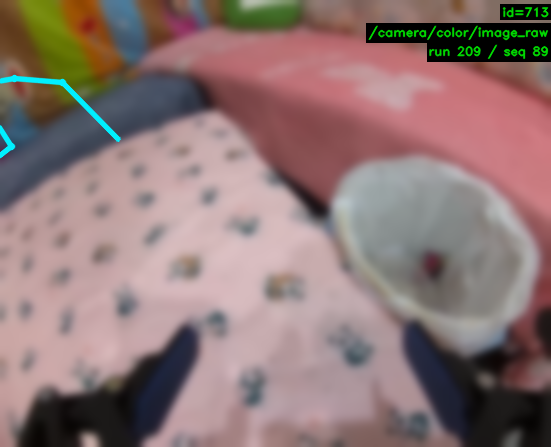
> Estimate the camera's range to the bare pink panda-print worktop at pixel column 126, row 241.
About 11.8 inches.
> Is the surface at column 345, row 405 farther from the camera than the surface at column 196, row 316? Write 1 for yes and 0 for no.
0
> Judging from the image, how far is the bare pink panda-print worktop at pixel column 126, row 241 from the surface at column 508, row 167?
About 21.3 inches.
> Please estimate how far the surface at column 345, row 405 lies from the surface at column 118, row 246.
About 11.5 inches.
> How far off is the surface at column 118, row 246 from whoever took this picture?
About 11.6 inches.
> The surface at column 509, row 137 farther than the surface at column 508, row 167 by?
About 2.3 inches.
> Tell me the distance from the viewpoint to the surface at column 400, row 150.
About 15.8 inches.
